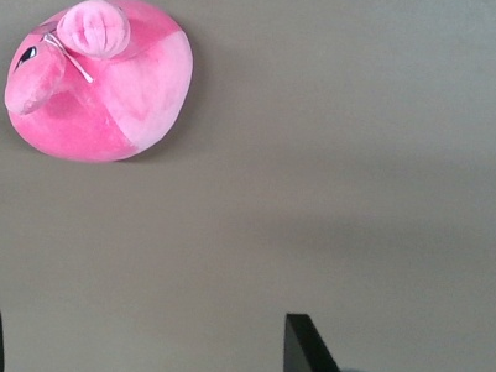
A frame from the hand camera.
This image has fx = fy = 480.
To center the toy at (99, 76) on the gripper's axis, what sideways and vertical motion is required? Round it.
0.05 meters left, then 0.09 meters up
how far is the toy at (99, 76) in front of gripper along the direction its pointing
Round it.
Approx. 0.25 meters
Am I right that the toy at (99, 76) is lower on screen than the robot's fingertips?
No
